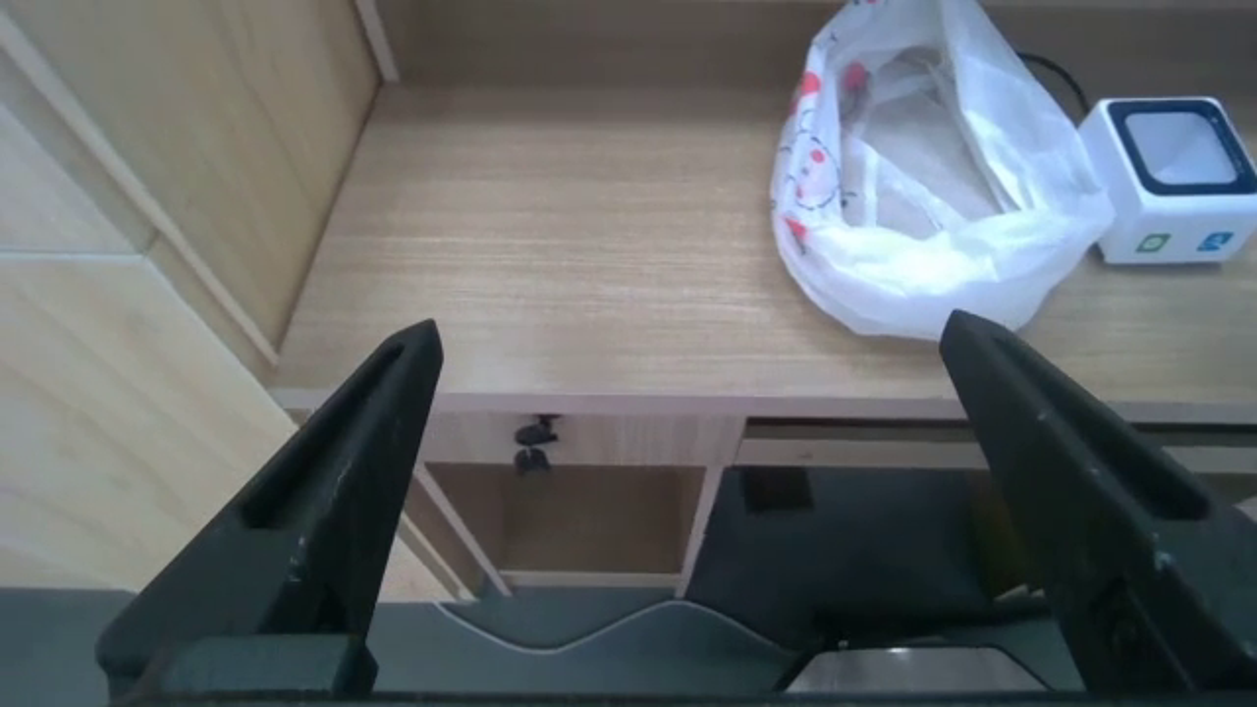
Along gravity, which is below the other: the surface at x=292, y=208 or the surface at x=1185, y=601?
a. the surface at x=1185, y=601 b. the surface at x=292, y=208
b
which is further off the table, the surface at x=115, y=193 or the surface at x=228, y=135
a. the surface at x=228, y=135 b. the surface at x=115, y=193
b
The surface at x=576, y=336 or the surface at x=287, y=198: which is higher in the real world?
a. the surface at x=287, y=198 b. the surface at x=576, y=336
a
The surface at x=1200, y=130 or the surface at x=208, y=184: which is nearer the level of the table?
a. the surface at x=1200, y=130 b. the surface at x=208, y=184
a
